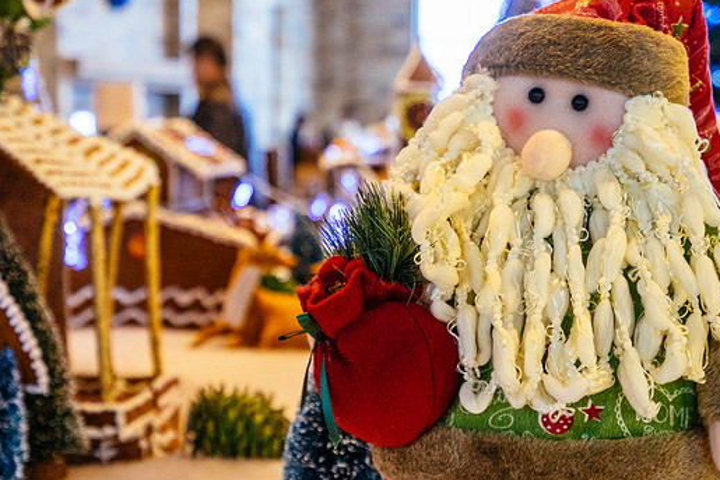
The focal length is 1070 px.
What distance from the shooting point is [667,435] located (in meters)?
1.32

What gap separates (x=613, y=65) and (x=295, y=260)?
3345mm

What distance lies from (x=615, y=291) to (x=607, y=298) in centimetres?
1

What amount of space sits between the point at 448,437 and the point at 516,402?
10 centimetres

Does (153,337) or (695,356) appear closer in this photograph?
(695,356)

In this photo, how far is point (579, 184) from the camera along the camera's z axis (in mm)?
1376

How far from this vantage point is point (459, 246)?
1.36 m

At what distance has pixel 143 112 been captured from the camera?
21.6 feet

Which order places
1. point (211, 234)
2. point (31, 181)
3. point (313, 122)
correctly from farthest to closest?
1. point (313, 122)
2. point (211, 234)
3. point (31, 181)

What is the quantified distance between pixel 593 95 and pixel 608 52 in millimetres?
57

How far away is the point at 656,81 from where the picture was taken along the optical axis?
1.38 m

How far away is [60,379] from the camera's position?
99.2 inches

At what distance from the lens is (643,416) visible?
131cm

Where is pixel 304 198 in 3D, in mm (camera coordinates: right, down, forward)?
(-444, -331, 8494)

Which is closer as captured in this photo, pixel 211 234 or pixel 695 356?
pixel 695 356

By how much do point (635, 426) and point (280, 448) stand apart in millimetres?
1583

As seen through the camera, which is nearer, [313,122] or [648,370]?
[648,370]

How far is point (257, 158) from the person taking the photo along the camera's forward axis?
32.5ft

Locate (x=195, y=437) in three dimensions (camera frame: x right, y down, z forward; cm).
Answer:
(-43, 52, 281)

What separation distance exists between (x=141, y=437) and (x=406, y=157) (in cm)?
160

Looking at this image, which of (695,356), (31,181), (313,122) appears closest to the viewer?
(695,356)

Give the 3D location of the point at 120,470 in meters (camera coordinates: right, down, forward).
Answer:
(-0.60, 0.58, 2.68)

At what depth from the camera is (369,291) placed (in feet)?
4.40
